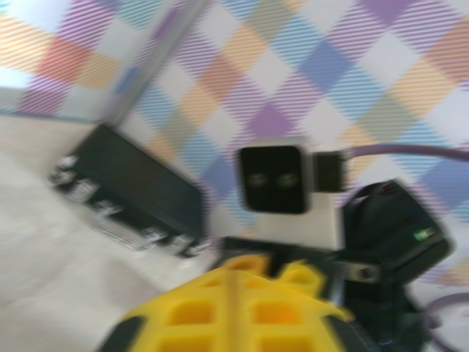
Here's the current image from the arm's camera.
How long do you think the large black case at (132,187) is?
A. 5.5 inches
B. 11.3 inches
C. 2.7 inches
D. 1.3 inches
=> B. 11.3 inches
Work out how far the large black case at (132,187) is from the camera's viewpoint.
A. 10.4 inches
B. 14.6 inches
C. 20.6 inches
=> C. 20.6 inches
